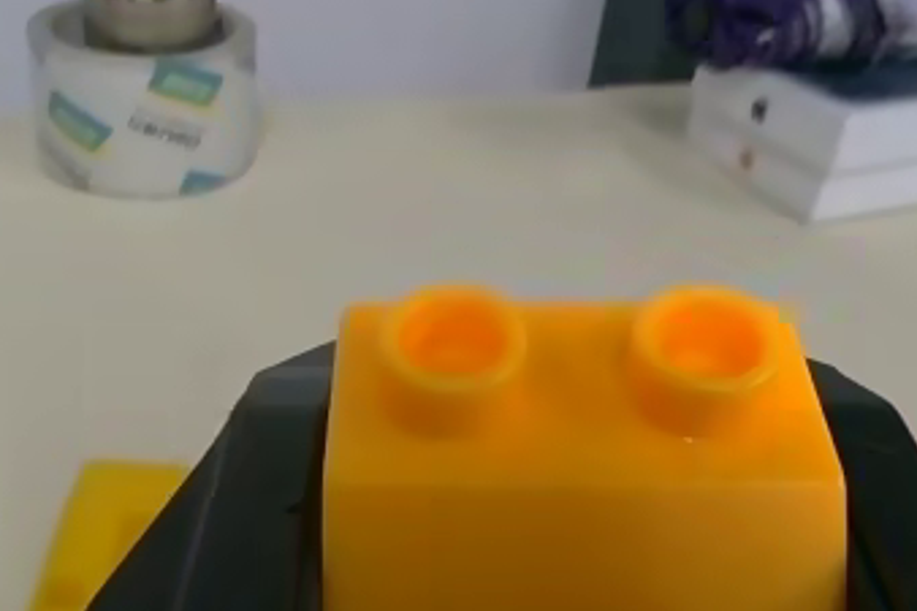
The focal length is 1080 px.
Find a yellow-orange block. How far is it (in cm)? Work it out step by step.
Pixel: (584, 503)
Edge pixels: (324, 596), (842, 596)
Span in the image = 842 − 324 = 518 px
Real span ≈ 3.2 cm
Distance from the camera = focal length × real span / span in the image = 1080 × 3.2 / 518 = 6.7 cm
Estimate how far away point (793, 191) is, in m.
0.478
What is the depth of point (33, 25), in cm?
42.7
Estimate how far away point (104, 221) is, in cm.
41.5
